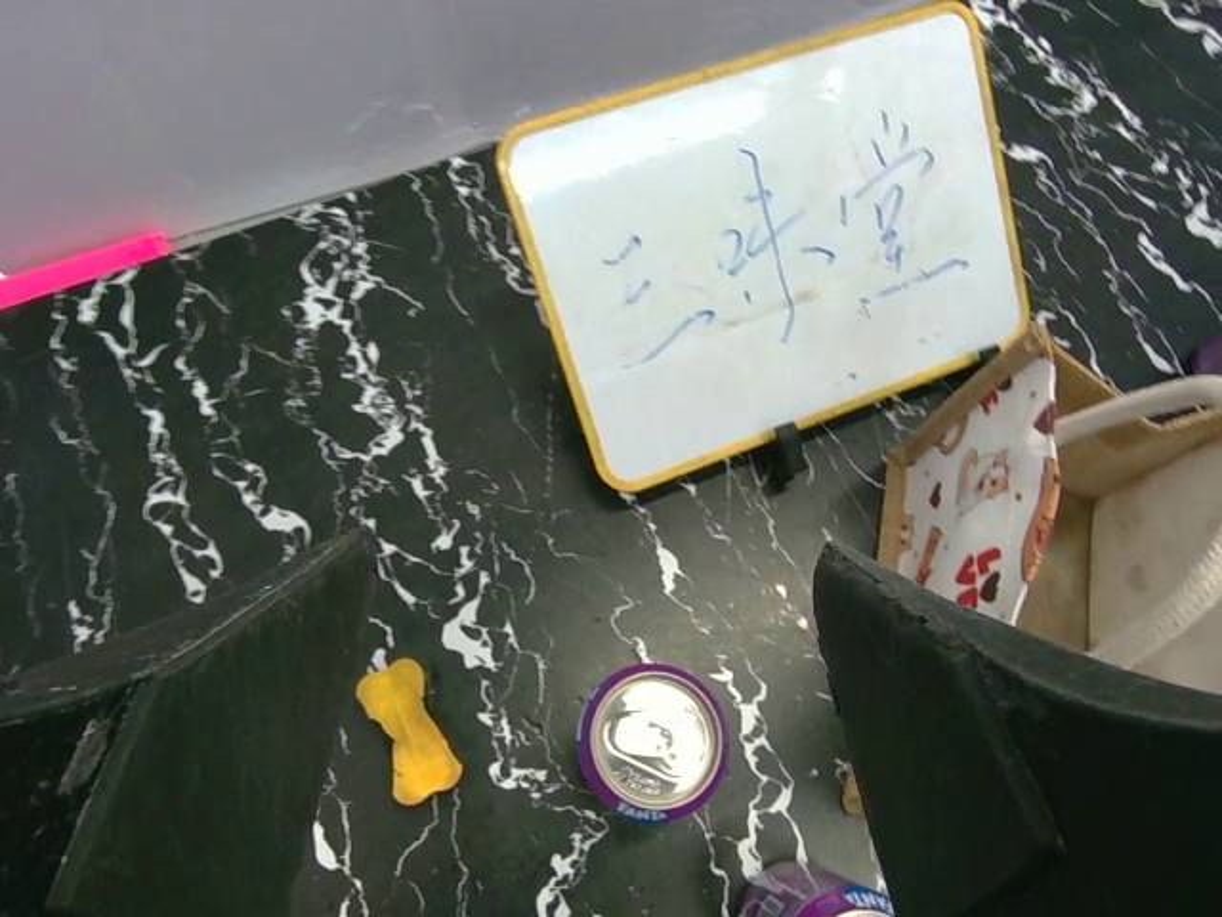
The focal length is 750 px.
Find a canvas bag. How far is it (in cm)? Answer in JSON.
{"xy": [1045, 507], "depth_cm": 30.9}
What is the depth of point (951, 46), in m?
0.436
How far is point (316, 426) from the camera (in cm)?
48.6
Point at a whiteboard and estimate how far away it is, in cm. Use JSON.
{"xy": [770, 239], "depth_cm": 43.4}
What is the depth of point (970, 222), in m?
0.459
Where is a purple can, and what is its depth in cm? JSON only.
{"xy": [652, 734], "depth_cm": 30.9}
